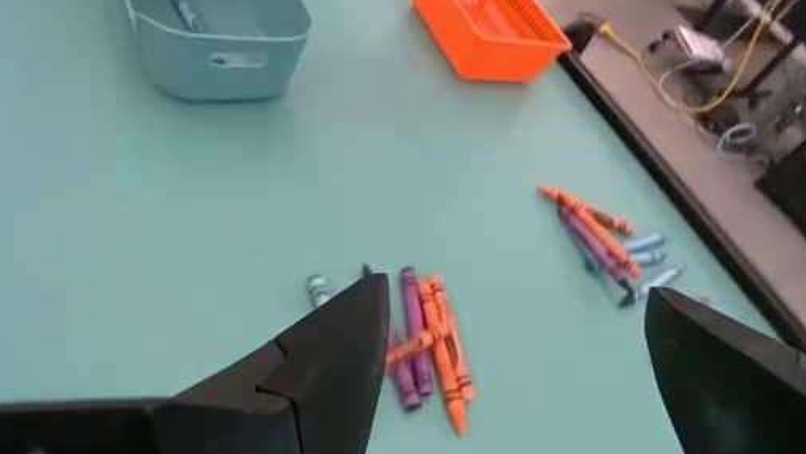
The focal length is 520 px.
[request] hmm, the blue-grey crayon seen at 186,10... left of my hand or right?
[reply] Left
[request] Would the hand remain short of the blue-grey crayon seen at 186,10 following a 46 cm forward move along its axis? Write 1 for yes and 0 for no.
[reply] 0
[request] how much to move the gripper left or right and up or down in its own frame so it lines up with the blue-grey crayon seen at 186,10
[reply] 22.5 cm left, 6.8 cm up
